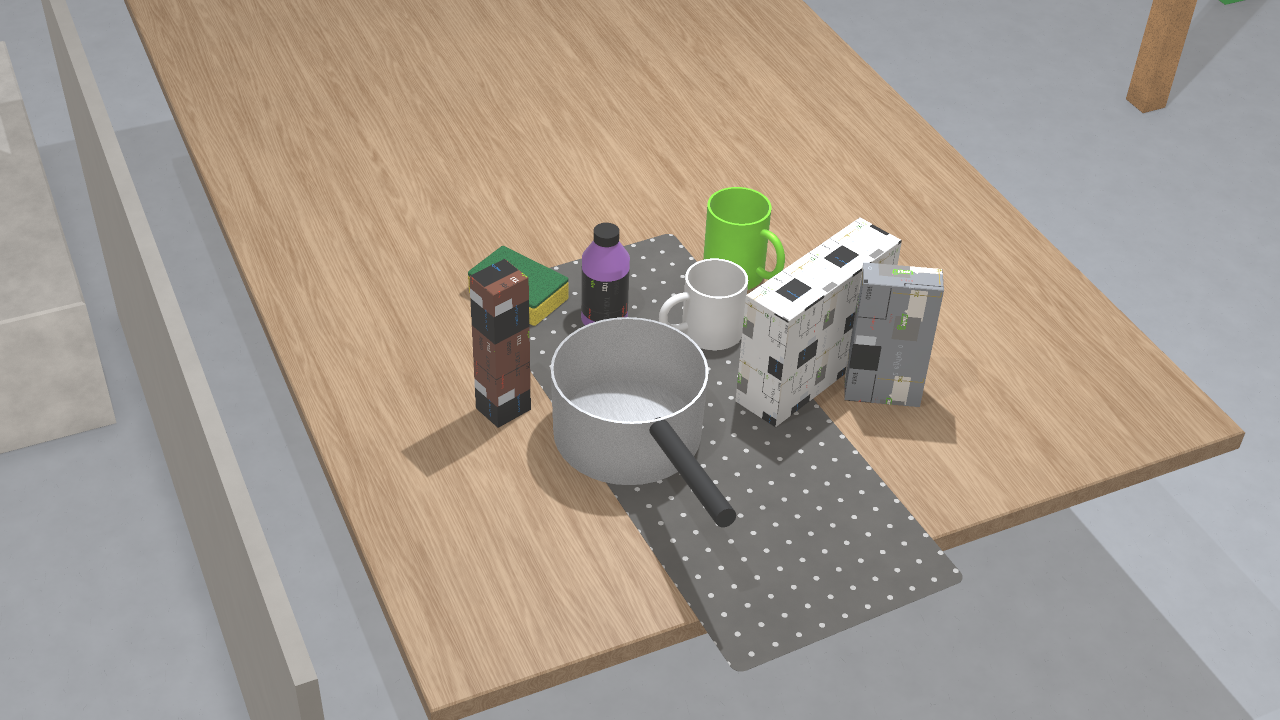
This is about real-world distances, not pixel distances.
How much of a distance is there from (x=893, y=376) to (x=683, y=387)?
0.24 m

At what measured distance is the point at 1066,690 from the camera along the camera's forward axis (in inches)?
91.72

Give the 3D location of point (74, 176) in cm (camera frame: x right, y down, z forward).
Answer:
(-112.3, -36.4, 318.1)

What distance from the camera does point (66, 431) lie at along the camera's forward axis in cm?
263.5

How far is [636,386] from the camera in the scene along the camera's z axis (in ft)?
6.03

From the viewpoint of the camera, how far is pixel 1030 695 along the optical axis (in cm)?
232.1

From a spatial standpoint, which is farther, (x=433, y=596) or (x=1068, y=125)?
(x=1068, y=125)

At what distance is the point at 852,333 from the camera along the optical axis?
180.6 cm

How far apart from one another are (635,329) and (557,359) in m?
0.10

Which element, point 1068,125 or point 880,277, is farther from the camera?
point 1068,125

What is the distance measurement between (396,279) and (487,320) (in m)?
0.32

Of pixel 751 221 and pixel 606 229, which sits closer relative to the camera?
pixel 606 229

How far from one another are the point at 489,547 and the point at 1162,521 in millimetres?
1366

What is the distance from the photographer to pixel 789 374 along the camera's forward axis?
1758 mm

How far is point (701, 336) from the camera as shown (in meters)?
1.88

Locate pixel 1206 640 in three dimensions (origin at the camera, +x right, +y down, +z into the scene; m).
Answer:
(0.851, 0.422, 2.407)

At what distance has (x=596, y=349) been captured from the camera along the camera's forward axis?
180.2 centimetres
